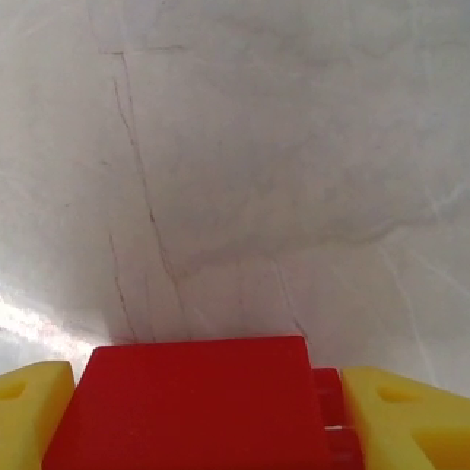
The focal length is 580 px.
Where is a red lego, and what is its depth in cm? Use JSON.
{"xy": [191, 435], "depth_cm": 7.7}
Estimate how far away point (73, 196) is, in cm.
10.4
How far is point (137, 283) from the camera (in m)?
0.108
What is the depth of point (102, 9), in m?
0.096
